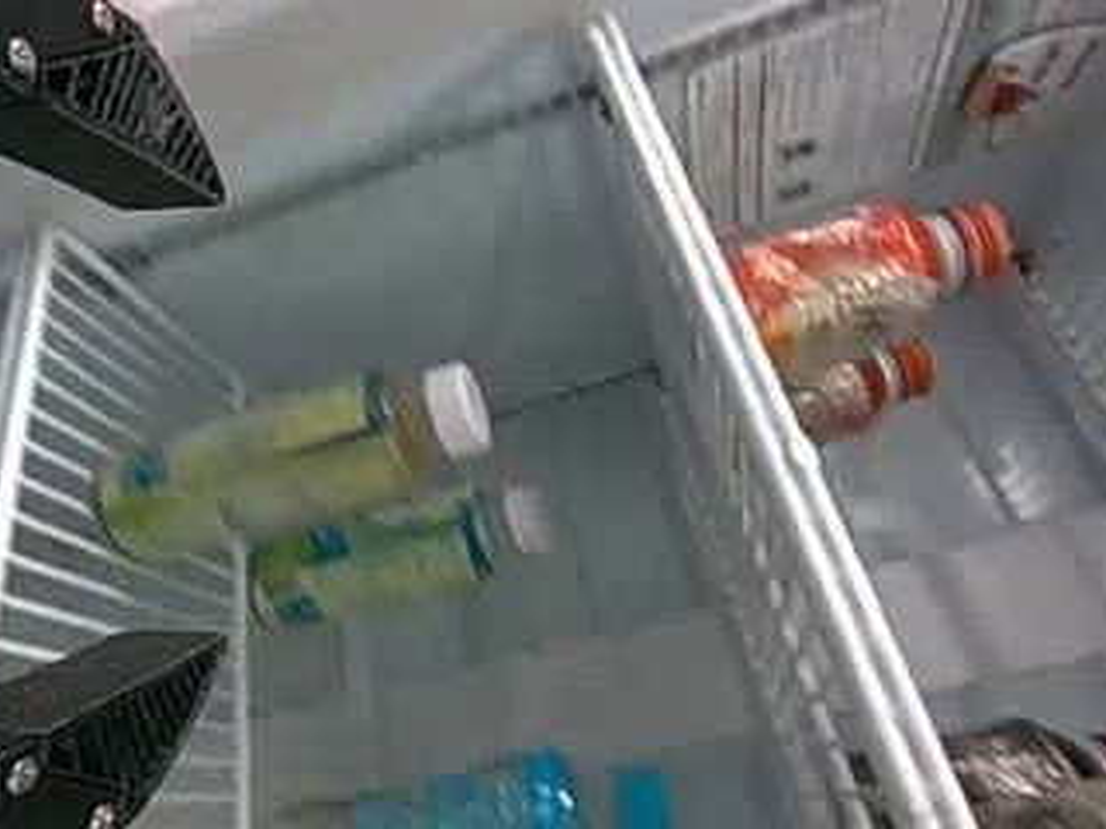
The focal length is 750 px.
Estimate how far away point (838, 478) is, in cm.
56.3
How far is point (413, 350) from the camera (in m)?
0.528
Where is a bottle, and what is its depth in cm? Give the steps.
Position in the image: (354, 443)
Endpoints: (275, 401), (309, 520)
Size in pixels = sqrt((309 - 275)**2 + (520 - 401)**2) = 124 px
Real size ~ 5.5 cm
Distance from the camera = focal length * real size / size in pixels = 750 * 5.5 / 124 = 33.3 cm
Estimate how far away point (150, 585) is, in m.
0.371
